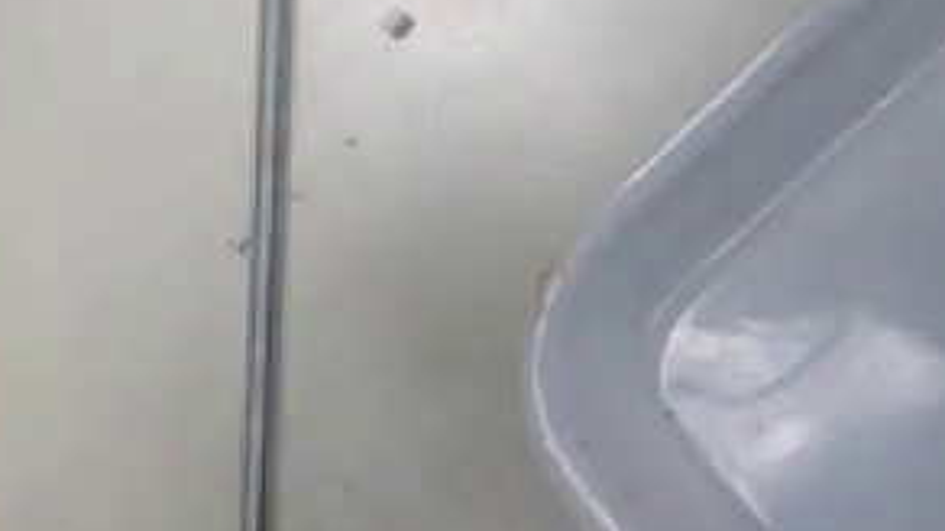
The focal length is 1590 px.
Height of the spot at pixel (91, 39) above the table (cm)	0.0
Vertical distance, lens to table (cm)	21.9
